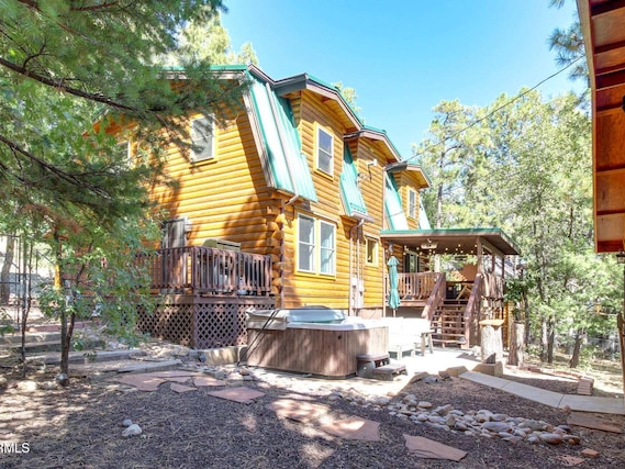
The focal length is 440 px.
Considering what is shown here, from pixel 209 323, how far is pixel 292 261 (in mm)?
2881

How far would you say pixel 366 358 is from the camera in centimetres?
753

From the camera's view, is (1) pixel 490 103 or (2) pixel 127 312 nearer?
(2) pixel 127 312

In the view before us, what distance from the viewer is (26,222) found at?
17.5 feet

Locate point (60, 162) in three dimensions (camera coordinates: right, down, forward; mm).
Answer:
(-2654, -765, 4553)

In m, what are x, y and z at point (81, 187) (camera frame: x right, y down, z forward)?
(-2.36, -0.48, 4.42)

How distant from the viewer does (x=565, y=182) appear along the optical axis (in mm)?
15570

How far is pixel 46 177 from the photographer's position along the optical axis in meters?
4.39

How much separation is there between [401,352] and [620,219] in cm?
491

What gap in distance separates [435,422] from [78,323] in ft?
26.6

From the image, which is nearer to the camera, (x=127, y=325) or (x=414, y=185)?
(x=127, y=325)

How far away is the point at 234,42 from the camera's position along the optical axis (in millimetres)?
24753

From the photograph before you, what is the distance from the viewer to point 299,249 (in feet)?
37.3

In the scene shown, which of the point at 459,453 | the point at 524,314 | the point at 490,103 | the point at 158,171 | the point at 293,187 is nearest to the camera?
the point at 459,453

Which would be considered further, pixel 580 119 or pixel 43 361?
pixel 580 119

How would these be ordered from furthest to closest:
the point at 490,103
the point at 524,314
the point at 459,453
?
the point at 490,103
the point at 524,314
the point at 459,453

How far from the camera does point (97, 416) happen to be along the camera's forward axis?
411 cm

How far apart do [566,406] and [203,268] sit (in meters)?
6.58

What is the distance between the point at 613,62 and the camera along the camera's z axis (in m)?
3.73

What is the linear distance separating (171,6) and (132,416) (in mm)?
3784

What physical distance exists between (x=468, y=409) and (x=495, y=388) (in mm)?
1621

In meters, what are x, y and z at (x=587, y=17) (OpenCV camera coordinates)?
(1.88, -1.49, 3.04)

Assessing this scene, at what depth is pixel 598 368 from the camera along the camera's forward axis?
51.7ft
